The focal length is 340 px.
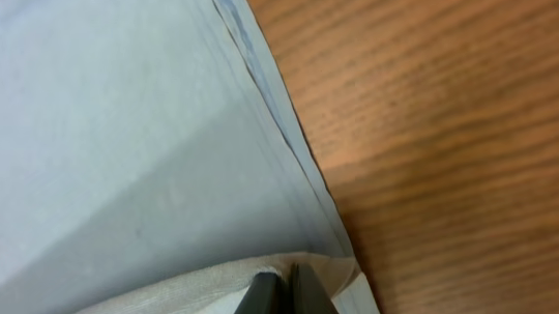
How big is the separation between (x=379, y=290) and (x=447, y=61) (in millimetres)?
126

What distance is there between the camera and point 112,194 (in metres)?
0.226

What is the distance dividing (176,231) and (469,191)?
0.171m

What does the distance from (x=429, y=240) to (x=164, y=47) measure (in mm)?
190

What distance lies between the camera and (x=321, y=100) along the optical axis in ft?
0.606

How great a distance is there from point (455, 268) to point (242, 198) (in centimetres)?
12.2

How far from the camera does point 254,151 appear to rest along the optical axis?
0.197 m

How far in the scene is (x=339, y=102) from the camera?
0.598 ft

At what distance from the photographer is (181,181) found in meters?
0.211

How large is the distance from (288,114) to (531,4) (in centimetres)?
12.9

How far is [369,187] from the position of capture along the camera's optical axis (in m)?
0.181

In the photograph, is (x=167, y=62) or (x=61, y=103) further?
(x=61, y=103)

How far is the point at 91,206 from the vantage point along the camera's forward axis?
0.231 metres

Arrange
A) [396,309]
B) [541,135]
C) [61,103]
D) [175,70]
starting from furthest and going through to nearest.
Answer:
[61,103] → [175,70] → [396,309] → [541,135]

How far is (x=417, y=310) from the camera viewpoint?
0.588ft

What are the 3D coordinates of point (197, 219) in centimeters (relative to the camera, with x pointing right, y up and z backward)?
(-5.1, -3.9, -21.0)

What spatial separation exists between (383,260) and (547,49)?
5.16 inches

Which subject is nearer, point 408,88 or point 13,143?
point 408,88

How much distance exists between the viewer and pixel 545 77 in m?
0.156

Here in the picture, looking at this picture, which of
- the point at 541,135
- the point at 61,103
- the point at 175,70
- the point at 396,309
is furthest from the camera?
the point at 61,103

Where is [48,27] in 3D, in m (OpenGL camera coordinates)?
(-0.157, 0.088, -0.229)

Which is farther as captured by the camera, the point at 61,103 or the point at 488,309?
the point at 61,103

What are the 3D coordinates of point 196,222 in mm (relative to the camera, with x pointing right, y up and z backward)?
(-52, -41, -210)
